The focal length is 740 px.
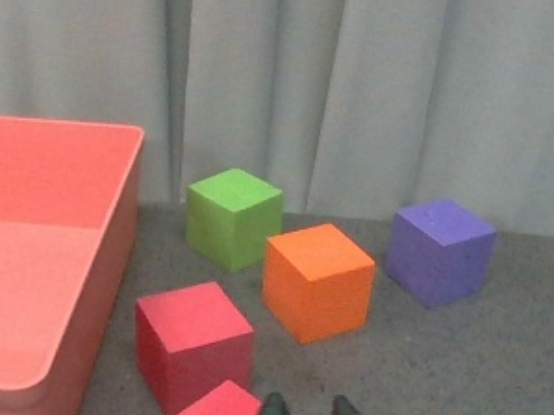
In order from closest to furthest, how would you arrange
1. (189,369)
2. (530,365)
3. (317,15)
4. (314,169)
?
(189,369), (530,365), (317,15), (314,169)

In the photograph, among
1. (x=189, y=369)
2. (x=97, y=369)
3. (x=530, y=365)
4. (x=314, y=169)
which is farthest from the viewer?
(x=314, y=169)

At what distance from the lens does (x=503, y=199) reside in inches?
28.30

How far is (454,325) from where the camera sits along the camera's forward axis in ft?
1.954

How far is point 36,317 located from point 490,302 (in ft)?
1.219

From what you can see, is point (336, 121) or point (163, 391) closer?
point (163, 391)

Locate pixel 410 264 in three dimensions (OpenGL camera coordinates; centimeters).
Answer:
(11.0, -4.8, -62.3)

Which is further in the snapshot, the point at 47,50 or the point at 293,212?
the point at 293,212

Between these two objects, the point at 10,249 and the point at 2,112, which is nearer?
the point at 10,249

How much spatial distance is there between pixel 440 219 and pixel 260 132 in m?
0.192

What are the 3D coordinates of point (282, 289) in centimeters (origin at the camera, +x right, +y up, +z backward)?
(0.4, -6.4, -56.4)

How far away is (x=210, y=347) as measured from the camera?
0.456m

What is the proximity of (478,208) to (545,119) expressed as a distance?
4.14 inches

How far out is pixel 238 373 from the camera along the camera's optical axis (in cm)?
48.0

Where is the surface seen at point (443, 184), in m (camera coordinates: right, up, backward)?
(0.160, 0.021, -0.733)

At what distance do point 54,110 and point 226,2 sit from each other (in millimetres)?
197

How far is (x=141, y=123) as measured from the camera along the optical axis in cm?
70.9

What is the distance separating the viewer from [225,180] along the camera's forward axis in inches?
25.97

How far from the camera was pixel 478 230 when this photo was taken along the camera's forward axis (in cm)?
60.6

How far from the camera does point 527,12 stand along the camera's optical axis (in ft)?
2.105

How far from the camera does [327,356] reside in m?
0.544

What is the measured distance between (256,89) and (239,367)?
295 millimetres

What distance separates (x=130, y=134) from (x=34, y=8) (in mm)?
146
